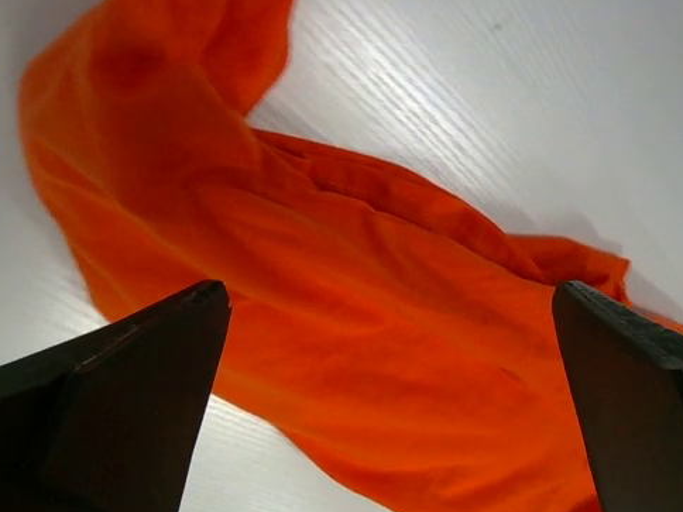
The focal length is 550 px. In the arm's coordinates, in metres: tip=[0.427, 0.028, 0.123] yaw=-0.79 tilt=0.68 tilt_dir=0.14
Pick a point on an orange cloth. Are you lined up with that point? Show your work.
Orange cloth: pixel (393, 342)
Where the gripper would land if lowered straight down: (308, 208)
Error right in the picture ≈ 0.039 m
Error up in the picture ≈ -0.077 m
Picture right, in the arm's axes = (cos(yaw), sin(yaw)) = (cos(-0.79), sin(-0.79)) = (0.704, -0.710)
Picture up, in the arm's axes = (-sin(yaw), cos(yaw)) = (0.710, 0.704)
Move = error right · picture right + error up · picture up = 0.039 · (0.704, -0.710) + (-0.077) · (0.710, 0.704) = (-0.027, -0.082) m
Target = tip + move = (0.427, 0.028) + (-0.027, -0.082) = (0.400, -0.054) m
Length of the move = √((-0.027)² + (-0.082)²) = 0.086 m
Lined up (within 0.02 m)? 0.086 ≥ 0.02, so no
